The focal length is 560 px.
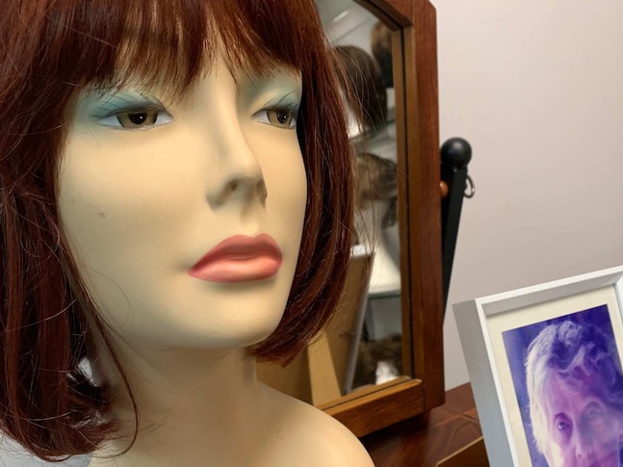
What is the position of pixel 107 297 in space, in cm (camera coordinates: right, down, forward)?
(-13, 4, 37)

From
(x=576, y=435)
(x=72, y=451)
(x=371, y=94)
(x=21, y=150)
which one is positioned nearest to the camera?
(x=21, y=150)

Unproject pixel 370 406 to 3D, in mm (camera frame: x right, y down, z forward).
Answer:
(73, 215, 697)

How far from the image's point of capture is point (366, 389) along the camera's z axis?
28.2 inches

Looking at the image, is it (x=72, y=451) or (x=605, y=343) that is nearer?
(x=72, y=451)

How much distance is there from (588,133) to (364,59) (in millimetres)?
653

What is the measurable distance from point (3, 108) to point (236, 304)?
0.18 m

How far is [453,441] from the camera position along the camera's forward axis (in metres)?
0.72

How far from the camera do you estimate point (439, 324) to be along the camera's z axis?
0.74 meters

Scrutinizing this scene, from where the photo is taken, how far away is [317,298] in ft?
1.73

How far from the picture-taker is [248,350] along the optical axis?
51cm

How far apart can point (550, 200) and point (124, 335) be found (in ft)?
3.02

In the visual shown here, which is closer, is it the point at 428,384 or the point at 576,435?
the point at 576,435

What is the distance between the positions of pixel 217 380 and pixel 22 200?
0.21m

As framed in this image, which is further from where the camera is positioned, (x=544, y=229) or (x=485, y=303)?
(x=544, y=229)

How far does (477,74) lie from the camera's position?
92 cm

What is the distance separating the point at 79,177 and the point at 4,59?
0.08 meters

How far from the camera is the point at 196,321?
35 centimetres

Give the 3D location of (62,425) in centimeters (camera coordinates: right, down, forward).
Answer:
(-19, 14, 42)

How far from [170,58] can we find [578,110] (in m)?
0.95

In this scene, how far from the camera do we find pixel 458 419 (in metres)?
0.78

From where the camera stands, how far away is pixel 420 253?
27.9 inches

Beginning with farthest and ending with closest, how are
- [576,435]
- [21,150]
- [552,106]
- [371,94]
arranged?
[552,106] > [371,94] > [576,435] > [21,150]
